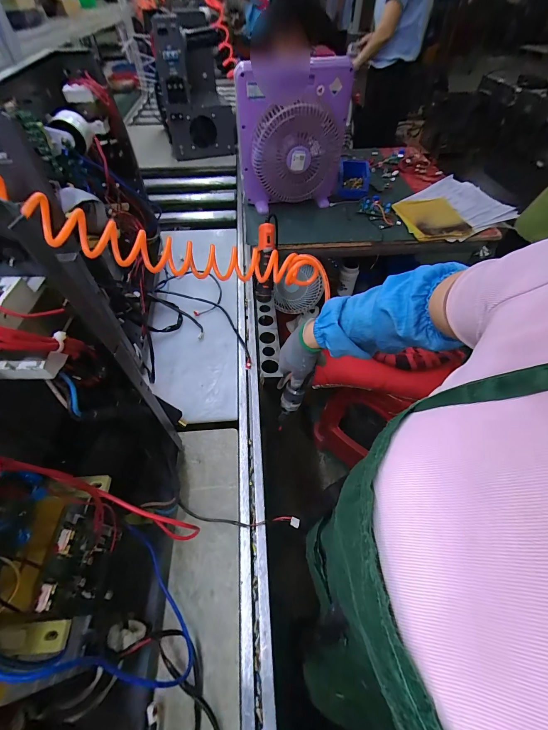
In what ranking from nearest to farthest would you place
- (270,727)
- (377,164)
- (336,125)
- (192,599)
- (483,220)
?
(270,727) → (192,599) → (336,125) → (483,220) → (377,164)

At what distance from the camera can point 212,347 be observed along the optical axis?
27.15 inches

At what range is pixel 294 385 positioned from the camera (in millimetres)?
582

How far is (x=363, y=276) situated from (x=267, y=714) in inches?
47.80

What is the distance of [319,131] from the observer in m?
0.81

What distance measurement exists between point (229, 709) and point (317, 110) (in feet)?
3.69

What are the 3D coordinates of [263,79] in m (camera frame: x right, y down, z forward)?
(-0.025, -0.677, 0.719)

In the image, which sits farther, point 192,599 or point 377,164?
point 377,164

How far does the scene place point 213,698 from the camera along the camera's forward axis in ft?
1.19

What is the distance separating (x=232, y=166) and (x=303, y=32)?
51.4 centimetres

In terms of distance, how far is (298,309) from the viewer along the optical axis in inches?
42.57

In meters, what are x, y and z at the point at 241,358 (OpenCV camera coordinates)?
(-0.072, -0.014, 0.667)

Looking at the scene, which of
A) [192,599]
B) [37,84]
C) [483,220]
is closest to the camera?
[192,599]

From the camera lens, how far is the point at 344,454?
45.60 inches

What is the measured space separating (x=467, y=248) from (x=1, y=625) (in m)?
1.22

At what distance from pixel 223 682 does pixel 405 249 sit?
1.04 meters

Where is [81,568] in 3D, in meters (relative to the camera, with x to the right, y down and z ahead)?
(-0.202, 0.214, 0.318)

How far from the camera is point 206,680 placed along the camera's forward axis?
37.0 centimetres

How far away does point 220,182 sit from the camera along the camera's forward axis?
118.5 centimetres

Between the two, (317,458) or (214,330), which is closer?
(214,330)

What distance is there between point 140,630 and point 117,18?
101.74 inches

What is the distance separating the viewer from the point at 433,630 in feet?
0.57
